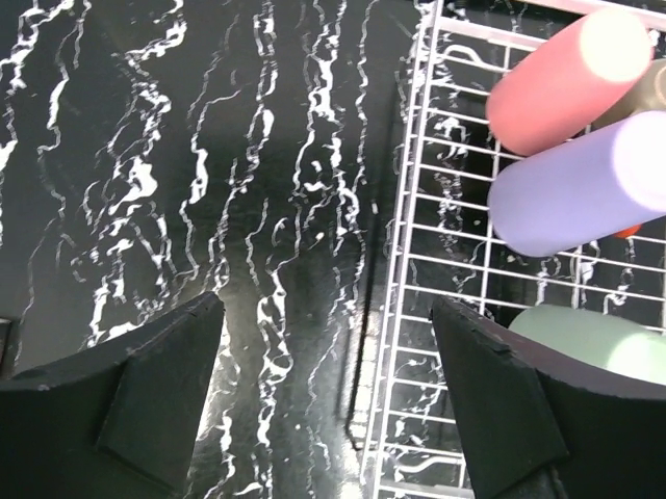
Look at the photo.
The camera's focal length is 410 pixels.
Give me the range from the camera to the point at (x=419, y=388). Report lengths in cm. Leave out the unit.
37.8
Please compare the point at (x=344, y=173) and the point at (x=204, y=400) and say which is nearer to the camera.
point at (x=204, y=400)
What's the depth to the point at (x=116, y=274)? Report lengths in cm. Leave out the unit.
36.6
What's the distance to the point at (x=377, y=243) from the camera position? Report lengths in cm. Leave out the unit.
38.9
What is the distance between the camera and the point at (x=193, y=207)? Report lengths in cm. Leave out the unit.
37.8
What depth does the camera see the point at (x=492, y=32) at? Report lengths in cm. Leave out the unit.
36.6
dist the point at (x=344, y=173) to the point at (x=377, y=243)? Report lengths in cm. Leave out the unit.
7.5
